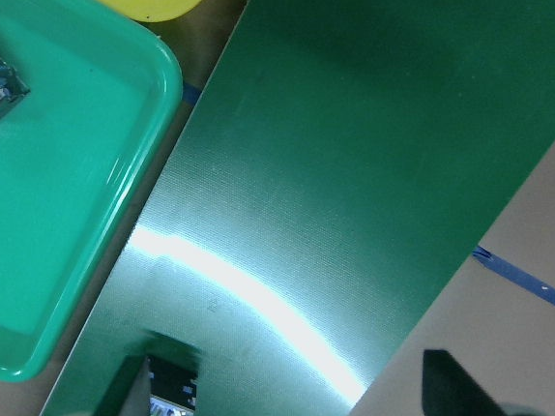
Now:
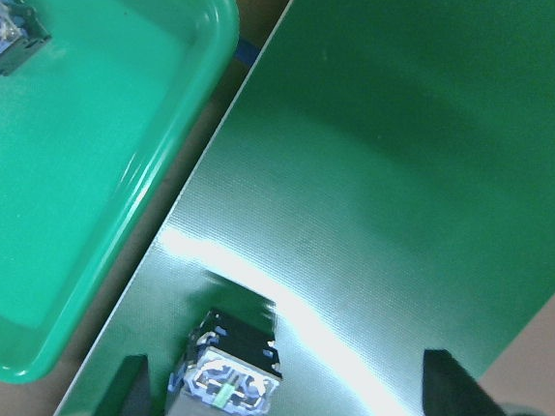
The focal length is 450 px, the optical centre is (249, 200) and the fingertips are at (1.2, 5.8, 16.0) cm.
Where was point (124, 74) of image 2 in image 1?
[93, 118]
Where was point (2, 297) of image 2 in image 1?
out of view
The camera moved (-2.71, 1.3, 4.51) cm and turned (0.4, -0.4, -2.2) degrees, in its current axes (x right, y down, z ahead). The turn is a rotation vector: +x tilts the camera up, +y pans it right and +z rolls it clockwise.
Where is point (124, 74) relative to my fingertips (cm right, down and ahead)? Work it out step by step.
Same point in image 1: (93, 118)
Lens distortion: small
With the camera's turn undone = (93, 118) rotated by (-0.4, 0.4, 2.2) degrees = (100, 116)
Disparity in y = 116 - 74 = 42 px
Pixels from centre = 116 - 200 = -84 px
Depth = (focal length * move down - pixels from centre * move ahead) / disparity = (450 * 1.3 - (-84) * 4.51) / 42 = (585 - (-378.84)) / 42 = 963.84 / 42 = 22.9 cm
Right of the camera = (x - centre x) * depth / focal length = (124 - 249) * 22.9 / 450 = -6.4 cm
Down from the camera = (y - centre y) * depth / focal length = (74 - 200) * 22.9 / 450 = -6.4 cm
From the fingertips = (right, down, depth) - fingertips = (-6.4, -6.4, 22.9) - (1.2, 5.8, 16.0) = (-7.6, -12.2, 6.9) cm
Would the fingertips close on that exact spot? no
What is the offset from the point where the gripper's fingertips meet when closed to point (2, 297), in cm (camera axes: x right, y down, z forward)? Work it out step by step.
Same point in image 1: out of view, so can't triangulate
Depth by eye: about 26.6 cm
Right of the camera = (x - centre x) * depth / focal length = (2 - 249) * 26.6 / 450 = -14.6 cm
Down from the camera = (y - centre y) * depth / focal length = (297 - 200) * 26.6 / 450 = 5.7 cm
From the fingertips = (right, down, depth) - fingertips = (-14.6, 5.7, 26.6) - (1.2, 5.8, 16.0) = (-15.8, -0.1, 10.6) cm
Would the fingertips close on that exact spot? no
